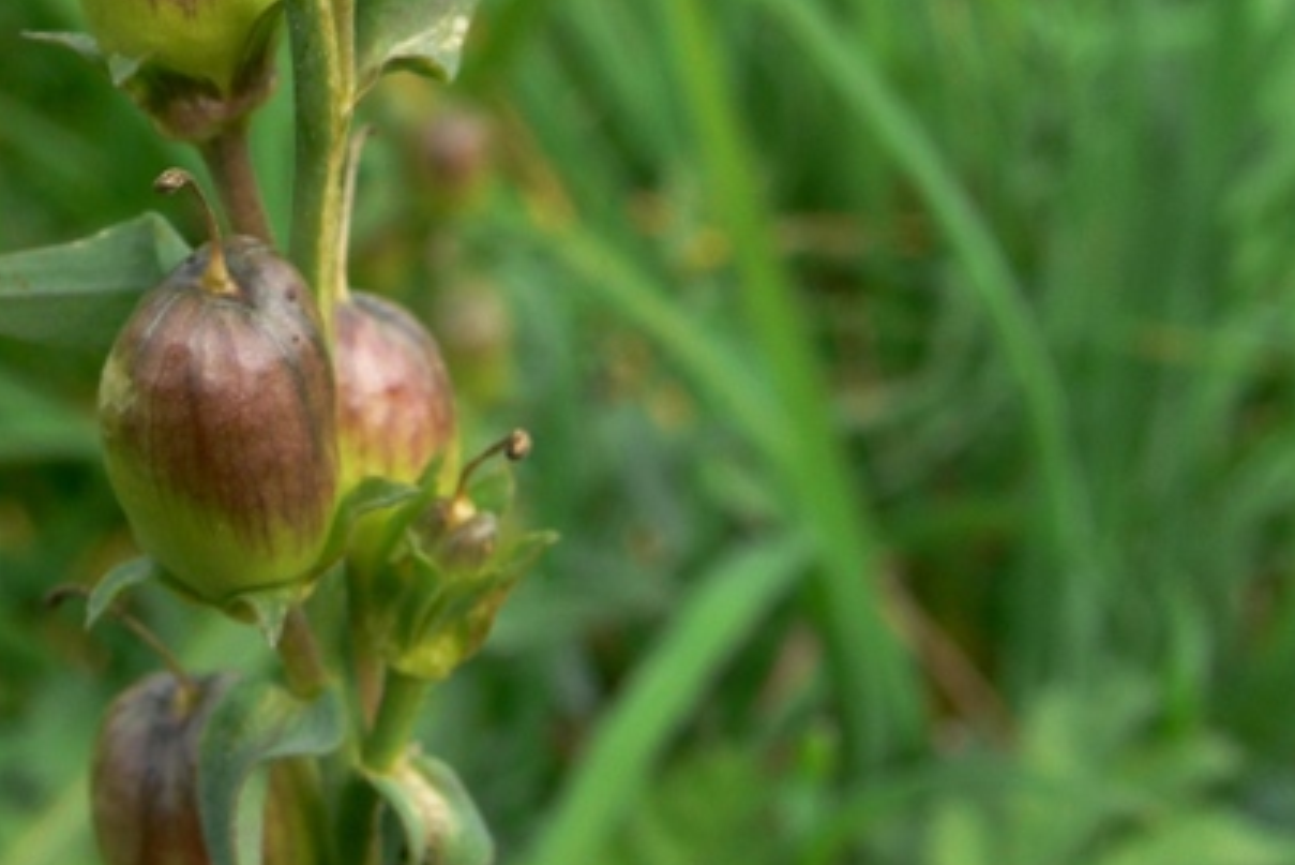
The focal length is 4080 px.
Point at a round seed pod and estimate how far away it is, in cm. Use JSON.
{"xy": [226, 422], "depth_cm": 14.4}
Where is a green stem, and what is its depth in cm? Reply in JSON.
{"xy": [322, 255], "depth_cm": 15.3}
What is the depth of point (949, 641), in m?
0.298
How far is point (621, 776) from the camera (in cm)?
25.1
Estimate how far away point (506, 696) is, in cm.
28.5
